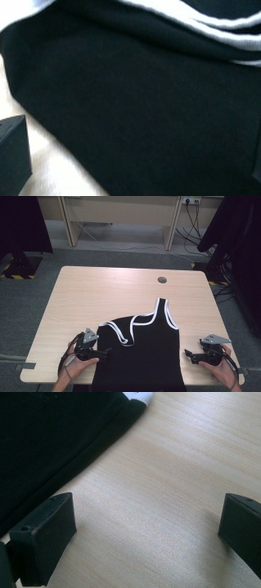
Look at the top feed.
What's the camera depth reading for the folded white-trimmed strap at (250, 19)?
A) 83 mm B) 50 mm C) 138 mm
C)
Tell me if the black cloth at (154, 119) is beyond 200 mm from the camera.
A) Yes B) No
B)
Tell me the distance between the camera and the point at (110, 15).
A) 599 mm B) 127 mm C) 276 mm
B)
